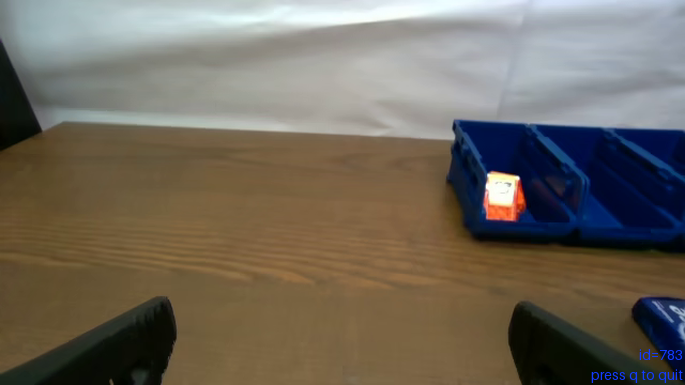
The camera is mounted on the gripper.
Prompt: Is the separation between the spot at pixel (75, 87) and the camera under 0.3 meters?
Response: no

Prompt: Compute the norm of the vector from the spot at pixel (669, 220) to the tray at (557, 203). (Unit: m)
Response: 0.101

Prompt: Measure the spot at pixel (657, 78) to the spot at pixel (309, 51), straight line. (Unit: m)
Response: 0.532

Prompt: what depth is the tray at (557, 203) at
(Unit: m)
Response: 0.366

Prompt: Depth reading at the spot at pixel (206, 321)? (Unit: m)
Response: 0.288

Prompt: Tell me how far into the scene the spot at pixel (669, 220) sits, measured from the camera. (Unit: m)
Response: 0.342

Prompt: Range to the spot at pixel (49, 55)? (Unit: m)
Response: 0.596

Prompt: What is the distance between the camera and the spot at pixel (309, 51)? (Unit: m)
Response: 0.549

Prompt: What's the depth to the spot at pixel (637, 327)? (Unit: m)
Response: 0.286

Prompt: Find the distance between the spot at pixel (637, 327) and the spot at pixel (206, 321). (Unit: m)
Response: 0.359

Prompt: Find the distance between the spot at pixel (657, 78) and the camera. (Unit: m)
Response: 0.521

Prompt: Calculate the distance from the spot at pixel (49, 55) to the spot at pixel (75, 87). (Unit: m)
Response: 0.059

